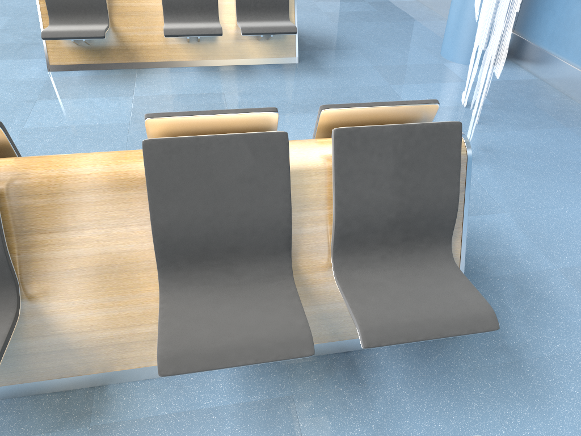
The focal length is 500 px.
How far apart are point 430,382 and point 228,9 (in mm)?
3842

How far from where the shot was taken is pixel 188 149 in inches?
66.2

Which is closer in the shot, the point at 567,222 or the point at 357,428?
the point at 357,428

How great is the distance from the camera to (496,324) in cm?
173

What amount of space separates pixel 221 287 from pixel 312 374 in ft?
1.74

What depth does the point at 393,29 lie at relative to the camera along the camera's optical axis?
592 cm

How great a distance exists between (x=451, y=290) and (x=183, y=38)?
372cm

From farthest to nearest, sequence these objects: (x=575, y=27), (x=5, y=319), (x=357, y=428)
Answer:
(x=575, y=27) > (x=357, y=428) > (x=5, y=319)

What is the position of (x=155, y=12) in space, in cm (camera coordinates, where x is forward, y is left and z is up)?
(451, 121, 184)

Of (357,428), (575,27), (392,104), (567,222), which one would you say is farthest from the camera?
(575,27)

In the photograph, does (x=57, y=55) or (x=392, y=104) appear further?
(x=57, y=55)

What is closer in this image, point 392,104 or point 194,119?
point 194,119

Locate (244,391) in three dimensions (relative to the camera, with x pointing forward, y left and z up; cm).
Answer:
(193, 18, -66)

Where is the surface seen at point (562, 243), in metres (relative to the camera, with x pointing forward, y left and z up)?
(2.74, -1.48, -0.14)

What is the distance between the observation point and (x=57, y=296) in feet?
5.90

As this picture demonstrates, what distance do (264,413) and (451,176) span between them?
1.12 m

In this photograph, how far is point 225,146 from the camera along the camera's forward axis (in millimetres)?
1705

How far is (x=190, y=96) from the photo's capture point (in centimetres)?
415

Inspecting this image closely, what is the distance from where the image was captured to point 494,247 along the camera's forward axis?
2.69 meters

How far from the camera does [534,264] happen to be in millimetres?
2591

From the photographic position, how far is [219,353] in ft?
5.16

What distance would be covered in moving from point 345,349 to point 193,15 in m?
3.59

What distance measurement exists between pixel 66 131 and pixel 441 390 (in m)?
3.01
